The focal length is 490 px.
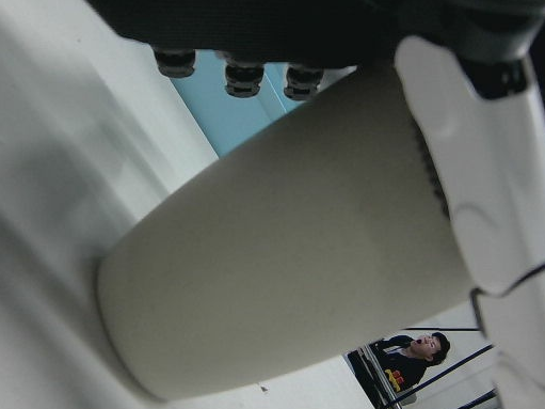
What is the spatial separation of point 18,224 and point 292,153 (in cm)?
7.5

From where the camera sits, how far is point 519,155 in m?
0.073

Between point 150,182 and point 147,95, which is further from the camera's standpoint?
point 147,95

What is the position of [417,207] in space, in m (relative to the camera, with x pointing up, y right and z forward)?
(-0.001, 0.030, 0.103)

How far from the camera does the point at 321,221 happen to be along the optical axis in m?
0.108

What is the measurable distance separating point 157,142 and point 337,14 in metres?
0.242

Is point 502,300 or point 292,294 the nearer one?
point 502,300

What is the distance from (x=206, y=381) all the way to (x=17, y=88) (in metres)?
0.115

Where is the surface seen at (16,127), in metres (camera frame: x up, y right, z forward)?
(0.024, -0.080, 0.150)

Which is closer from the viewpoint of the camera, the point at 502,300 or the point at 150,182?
the point at 502,300

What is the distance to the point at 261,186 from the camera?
11.4cm

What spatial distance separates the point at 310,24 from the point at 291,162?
0.035m

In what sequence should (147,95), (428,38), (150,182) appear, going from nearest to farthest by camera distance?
(428,38) → (150,182) → (147,95)

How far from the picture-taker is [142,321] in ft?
0.433

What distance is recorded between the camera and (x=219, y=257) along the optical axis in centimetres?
11.8

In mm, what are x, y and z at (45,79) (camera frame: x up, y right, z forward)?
(50, -90, 191)

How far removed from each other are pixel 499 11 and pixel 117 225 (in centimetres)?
15.6

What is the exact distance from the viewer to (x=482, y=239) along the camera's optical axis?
3.15 inches

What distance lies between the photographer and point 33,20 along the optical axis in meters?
0.210

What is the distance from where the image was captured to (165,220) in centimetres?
13.1

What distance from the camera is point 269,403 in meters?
0.261

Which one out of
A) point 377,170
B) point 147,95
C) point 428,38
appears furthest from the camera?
point 147,95

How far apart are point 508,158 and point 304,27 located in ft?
0.128
